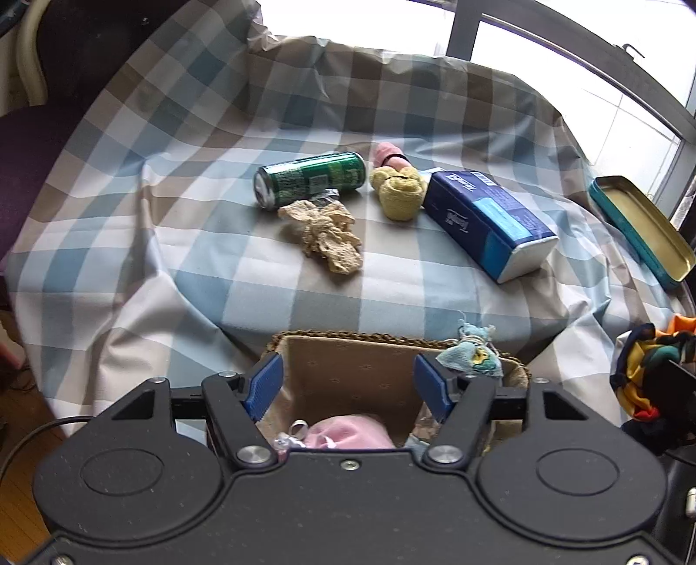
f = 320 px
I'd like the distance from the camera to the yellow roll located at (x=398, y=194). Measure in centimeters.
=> 38.6 centimetres
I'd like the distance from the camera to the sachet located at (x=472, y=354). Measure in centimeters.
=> 24.0 centimetres
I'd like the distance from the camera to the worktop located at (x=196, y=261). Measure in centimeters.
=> 31.7 centimetres
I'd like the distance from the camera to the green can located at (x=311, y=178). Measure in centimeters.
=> 38.5 centimetres
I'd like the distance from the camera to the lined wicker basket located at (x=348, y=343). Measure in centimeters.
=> 26.6 centimetres
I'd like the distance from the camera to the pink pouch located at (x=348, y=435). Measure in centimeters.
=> 24.3 centimetres
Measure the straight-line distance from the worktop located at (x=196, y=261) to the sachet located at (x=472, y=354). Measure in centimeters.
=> 28.3 centimetres
